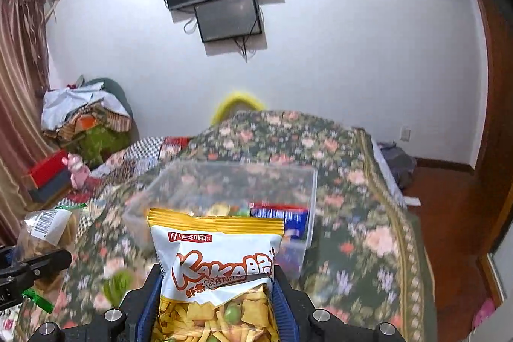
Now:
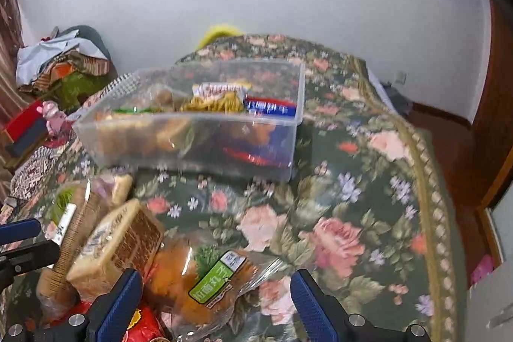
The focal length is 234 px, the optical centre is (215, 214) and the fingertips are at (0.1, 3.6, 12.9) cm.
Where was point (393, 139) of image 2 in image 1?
[385, 235]
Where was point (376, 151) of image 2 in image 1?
[369, 249]
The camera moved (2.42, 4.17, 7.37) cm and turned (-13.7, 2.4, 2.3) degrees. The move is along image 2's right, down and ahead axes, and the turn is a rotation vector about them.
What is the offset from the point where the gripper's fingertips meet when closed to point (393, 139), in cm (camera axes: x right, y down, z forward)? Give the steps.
Match in image 1: (385, 235)
Lens distortion: too large to triangulate
Depth by eye ≈ 20.2 cm
Right of the camera ≈ 20.7 cm
Down from the camera ≈ -8.7 cm
Offset = (right, down, depth) − fingertips = (20.7, -8.7, 20.2) − (0.1, 3.6, 12.9) = (20.6, -12.3, 7.3) cm
If I closed now, would that point be between the fingertips? no
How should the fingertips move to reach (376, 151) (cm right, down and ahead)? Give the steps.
Match in image 1: (369, 249)
Lens distortion: too large to triangulate
Depth by eye ≈ 19.8 cm
Right of the camera ≈ 17.2 cm
Down from the camera ≈ -6.7 cm
Offset = (right, down, depth) − fingertips = (17.2, -6.7, 19.8) − (0.1, 3.6, 12.9) = (17.1, -10.3, 6.9) cm
If I closed now, would that point be between the fingertips? no
